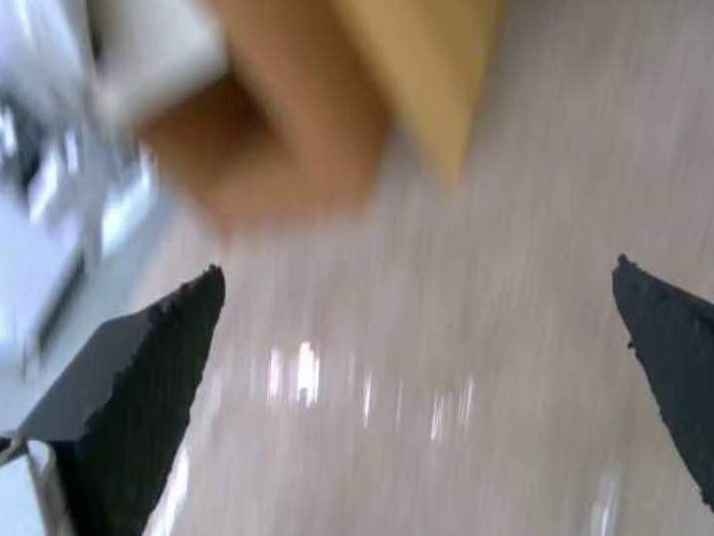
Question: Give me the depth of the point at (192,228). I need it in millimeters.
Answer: Somewhere near 1194 millimeters.

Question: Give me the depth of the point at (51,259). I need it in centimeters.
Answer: I'd say 148.6 centimeters.

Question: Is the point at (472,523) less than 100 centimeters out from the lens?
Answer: Yes

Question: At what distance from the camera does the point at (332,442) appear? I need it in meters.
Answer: Somewhere near 0.604 meters.

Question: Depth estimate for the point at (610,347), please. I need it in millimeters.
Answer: Approximately 439 millimeters.

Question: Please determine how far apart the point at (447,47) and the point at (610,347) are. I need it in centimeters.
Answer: 38.0 centimeters

